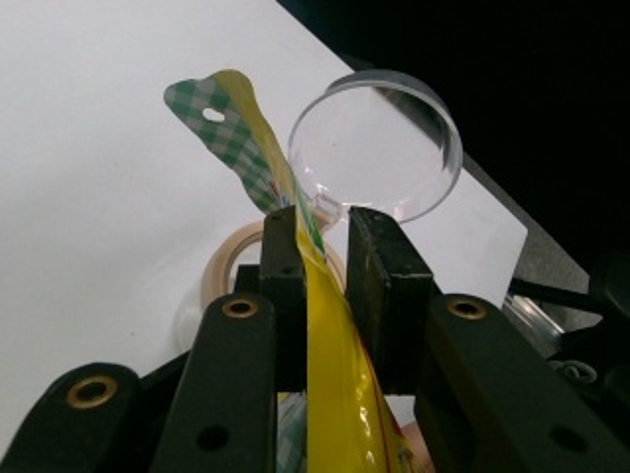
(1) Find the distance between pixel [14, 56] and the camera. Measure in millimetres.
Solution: 293 mm.
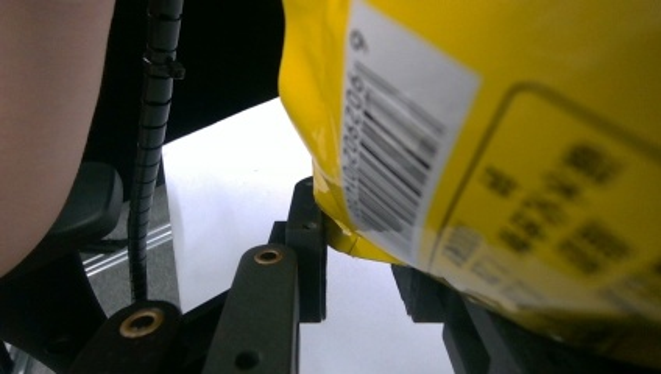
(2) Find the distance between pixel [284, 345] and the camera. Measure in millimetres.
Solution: 53 mm.
